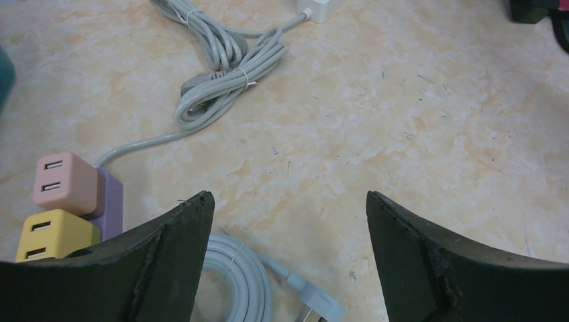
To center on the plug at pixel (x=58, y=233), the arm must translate left.
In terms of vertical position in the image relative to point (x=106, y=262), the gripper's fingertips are further up.
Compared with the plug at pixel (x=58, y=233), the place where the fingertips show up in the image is higher.
